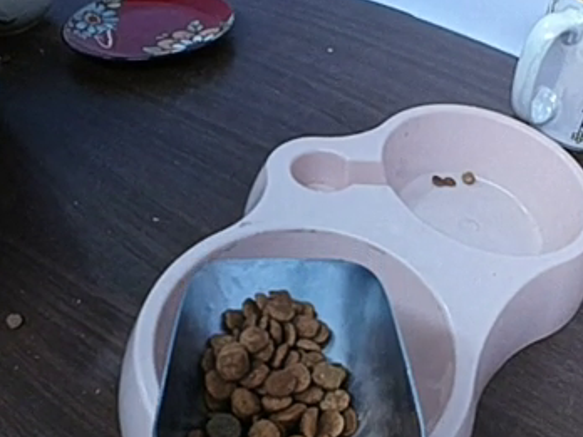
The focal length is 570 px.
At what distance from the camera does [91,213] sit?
33.3cm

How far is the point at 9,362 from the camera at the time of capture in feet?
0.836

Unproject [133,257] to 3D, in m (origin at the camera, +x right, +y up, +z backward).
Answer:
(-0.089, -0.021, -0.310)

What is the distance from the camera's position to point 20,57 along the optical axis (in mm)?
474

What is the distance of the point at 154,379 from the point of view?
0.661 feet

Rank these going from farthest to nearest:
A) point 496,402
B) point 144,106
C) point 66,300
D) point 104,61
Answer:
1. point 104,61
2. point 144,106
3. point 66,300
4. point 496,402

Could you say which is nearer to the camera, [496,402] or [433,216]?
[496,402]

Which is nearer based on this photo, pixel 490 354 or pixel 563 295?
pixel 490 354

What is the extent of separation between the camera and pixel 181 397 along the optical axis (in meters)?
0.129

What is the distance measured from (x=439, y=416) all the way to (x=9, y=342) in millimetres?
212

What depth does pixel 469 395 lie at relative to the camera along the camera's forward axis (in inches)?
8.00

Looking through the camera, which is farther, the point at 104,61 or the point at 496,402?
the point at 104,61

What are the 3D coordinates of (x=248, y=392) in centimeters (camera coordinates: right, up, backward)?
(-1.1, -4.4, -14.0)

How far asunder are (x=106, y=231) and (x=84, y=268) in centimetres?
3.0

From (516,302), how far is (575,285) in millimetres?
56

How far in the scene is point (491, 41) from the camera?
56.7 cm

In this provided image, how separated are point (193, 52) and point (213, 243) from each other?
283 mm

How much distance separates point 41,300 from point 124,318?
5.0cm

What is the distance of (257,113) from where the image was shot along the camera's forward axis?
41.8cm

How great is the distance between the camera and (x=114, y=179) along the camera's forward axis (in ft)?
1.167

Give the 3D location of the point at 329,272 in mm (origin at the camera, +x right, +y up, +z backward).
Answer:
(11, -16, -168)

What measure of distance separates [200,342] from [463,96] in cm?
38.0

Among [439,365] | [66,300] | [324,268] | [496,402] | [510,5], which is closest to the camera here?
[324,268]
